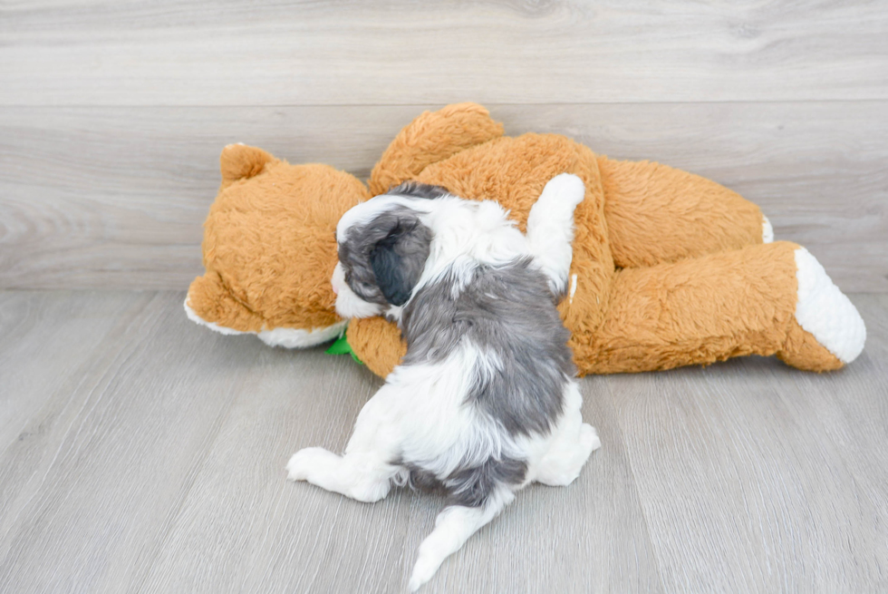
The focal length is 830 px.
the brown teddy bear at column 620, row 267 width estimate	17.5 cm
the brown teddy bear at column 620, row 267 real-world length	48.0 cm
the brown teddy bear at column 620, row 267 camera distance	65.9 cm
